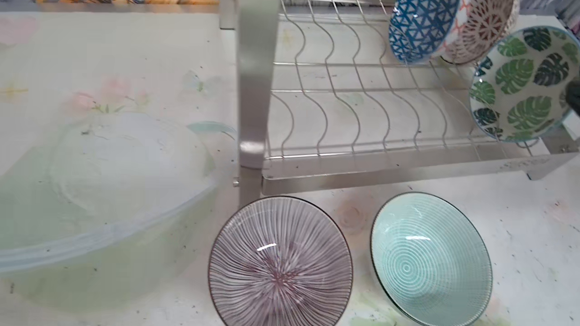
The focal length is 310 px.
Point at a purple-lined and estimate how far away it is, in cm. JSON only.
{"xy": [280, 274], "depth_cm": 28.5}
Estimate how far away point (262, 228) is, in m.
0.275
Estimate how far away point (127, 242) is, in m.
0.284
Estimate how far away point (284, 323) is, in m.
0.257
